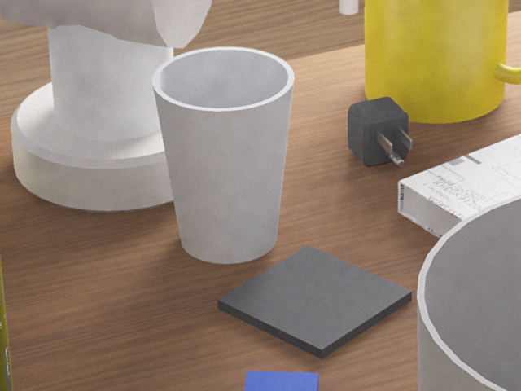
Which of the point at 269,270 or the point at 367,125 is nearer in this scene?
the point at 269,270

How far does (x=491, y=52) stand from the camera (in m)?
1.279

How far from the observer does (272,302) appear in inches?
43.58

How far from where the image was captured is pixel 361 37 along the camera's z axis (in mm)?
3056

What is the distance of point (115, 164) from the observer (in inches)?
46.64

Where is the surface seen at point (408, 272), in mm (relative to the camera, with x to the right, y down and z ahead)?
(80, 41, 1141)

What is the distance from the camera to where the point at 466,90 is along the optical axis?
128.0 centimetres

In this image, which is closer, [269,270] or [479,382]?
[479,382]

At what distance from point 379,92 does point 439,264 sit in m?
0.367

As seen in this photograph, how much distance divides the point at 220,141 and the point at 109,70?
10.8cm

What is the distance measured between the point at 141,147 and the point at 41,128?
2.50 inches

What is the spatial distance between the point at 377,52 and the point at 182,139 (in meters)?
0.215

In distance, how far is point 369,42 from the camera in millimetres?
1294

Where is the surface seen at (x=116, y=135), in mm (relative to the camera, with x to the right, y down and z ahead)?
(-82, -34, 1202)

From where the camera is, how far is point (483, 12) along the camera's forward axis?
1.260 metres

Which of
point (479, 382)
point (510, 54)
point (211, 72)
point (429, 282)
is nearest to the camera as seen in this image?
point (479, 382)

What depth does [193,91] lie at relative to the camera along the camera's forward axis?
116.0 centimetres
